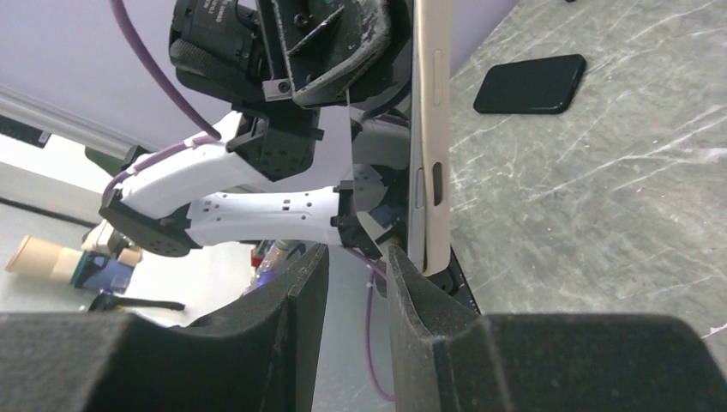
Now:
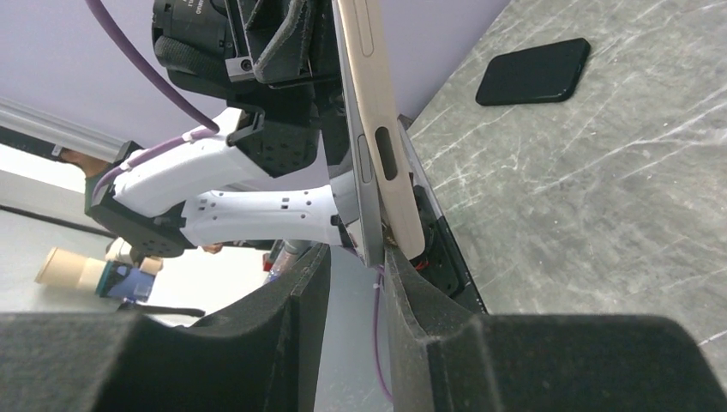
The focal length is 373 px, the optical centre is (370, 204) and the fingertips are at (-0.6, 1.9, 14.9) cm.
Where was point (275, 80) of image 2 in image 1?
[310, 103]
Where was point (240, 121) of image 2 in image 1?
[239, 127]
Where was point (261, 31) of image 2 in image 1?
[303, 58]
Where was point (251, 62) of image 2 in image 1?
[292, 86]
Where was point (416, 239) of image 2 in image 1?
[444, 253]
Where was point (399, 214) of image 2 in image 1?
[437, 234]
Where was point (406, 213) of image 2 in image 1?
[442, 233]
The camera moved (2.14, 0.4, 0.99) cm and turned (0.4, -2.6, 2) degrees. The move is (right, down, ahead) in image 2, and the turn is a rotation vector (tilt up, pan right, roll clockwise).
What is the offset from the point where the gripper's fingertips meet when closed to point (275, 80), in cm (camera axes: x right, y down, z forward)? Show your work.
In image 1: (310, 103)
Lens distortion: small
With the camera's turn undone = (310, 103) rotated by (-0.4, 2.6, -2) degrees = (324, 108)
Shift in x = 324 − 275 = 49 px
Pixels from centre = 324 − 370 = -46 px
Depth = (focal length × move right − pixels from centre × move ahead) / shift = (373 × 2.14 − (-46) × 0.99) / 49 = (798.22 − (-45.54)) / 49 = 843.76 / 49 = 17.2 cm
Right of the camera = (x − centre x) × depth / focal length = (275 − 370) × 17.2 / 373 = -4.4 cm
Down from the camera = (y − centre y) × depth / focal length = (80 − 204) × 17.2 / 373 = -5.7 cm
From the fingertips = (right, down, depth) − fingertips = (-4.4, -5.7, 17.2) − (-0.6, 1.9, 14.9) = (-3.8, -7.6, 2.3) cm
Is that point where the fingertips would close? no
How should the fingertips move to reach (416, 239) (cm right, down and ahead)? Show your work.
In image 1: (444, 253)
Lens distortion: small
With the camera's turn undone = (444, 253) rotated by (-0.4, 2.6, -2) degrees = (464, 253)
Shift in x = 464 − 416 = 48 px
Pixels from centre = 464 − 370 = 94 px
Depth = (focal length × move right − pixels from centre × move ahead) / shift = (373 × 2.14 − 94 × 0.99) / 48 = (798.22 − 93.06) / 48 = 705.16 / 48 = 14.7 cm
Right of the camera = (x − centre x) × depth / focal length = (416 − 370) × 14.7 / 373 = 1.8 cm
Down from the camera = (y − centre y) × depth / focal length = (239 − 204) × 14.7 / 373 = 1.4 cm
From the fingertips = (right, down, depth) − fingertips = (1.8, 1.4, 14.7) − (-0.6, 1.9, 14.9) = (2.4, -0.5, -0.2) cm
Is that point where the fingertips would close? maybe
